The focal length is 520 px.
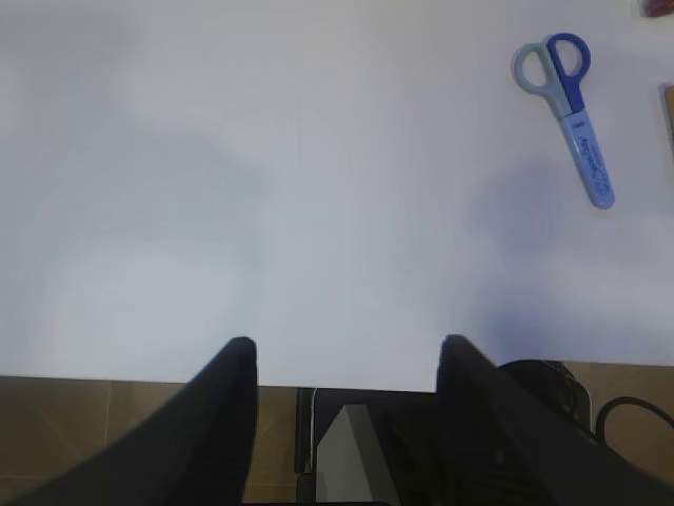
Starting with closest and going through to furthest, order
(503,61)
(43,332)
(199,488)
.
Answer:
(199,488) < (43,332) < (503,61)

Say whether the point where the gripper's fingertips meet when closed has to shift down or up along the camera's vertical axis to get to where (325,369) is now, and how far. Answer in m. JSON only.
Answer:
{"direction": "down", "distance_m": 0.057}

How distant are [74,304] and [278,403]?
3.047 ft

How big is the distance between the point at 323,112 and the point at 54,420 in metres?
1.093

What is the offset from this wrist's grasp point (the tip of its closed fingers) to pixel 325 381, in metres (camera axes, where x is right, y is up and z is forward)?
(-0.010, -0.064, 0.223)

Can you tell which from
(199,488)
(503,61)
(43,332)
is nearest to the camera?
(199,488)

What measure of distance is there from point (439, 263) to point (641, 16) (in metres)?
0.225

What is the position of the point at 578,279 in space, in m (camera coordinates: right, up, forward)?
(0.166, -0.030, 0.358)

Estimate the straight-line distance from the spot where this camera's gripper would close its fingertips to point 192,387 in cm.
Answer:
3.9

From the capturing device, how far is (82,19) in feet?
1.102

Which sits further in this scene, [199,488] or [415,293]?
[415,293]

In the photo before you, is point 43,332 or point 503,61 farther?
point 503,61

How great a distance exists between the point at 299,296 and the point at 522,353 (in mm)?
157

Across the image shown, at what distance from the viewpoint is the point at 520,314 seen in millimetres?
355

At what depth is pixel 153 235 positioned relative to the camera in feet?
1.104

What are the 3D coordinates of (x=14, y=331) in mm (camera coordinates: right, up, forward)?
(-203, -60, 329)

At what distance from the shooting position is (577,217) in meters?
0.359

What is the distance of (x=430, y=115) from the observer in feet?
1.157

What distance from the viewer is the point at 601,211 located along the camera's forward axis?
0.361 m

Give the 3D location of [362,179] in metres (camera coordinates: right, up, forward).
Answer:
(0.017, 0.038, 0.348)

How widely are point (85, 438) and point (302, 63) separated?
1089mm

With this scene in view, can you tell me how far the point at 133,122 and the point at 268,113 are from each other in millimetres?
87

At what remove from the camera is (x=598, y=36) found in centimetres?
36.3

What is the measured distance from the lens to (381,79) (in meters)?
0.351

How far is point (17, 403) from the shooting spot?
3.672ft

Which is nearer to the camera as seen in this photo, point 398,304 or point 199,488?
point 199,488

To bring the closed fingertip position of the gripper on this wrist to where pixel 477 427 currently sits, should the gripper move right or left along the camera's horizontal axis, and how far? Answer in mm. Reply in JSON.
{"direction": "right", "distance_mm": 22}
